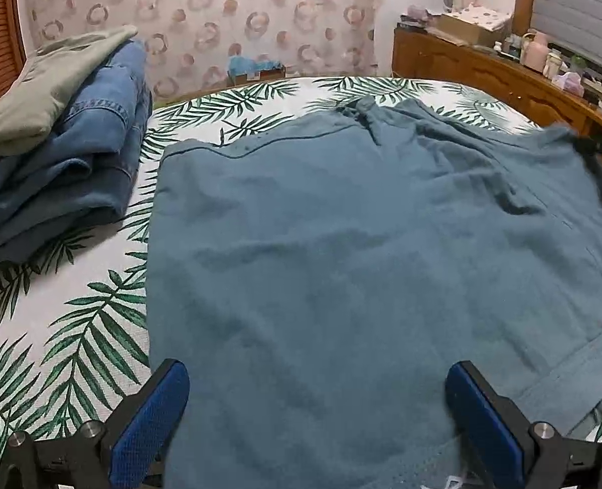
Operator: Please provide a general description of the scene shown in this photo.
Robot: A blue-grey piece of fabric, apparently a garment, is spread over a white surface printed with green leaves, and two gripper fingers with blue pads are visible at the bottom. A stack of folded clothing lies to the left. In the background are a patterned curtain and a wooden cabinet with various items on top.
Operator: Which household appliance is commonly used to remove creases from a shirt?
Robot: A clothes iron.
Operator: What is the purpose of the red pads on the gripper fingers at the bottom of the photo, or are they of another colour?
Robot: The pads are blue, not red; they appear to be for gripping.
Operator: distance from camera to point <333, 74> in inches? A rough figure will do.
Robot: 77 in
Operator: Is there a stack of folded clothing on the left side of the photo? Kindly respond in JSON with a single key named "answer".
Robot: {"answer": "yes"}
